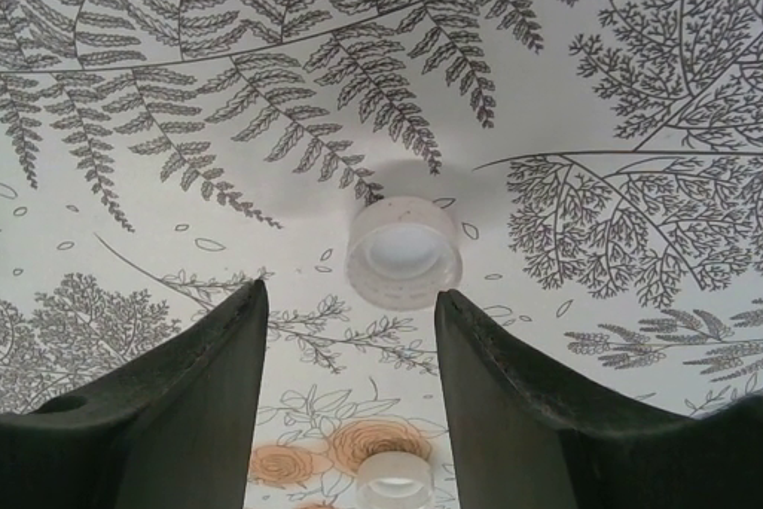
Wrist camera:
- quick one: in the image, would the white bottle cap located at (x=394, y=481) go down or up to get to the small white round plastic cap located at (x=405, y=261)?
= up
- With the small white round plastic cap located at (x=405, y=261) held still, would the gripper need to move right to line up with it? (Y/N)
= Y
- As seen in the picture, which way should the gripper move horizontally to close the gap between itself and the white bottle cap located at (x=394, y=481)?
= right
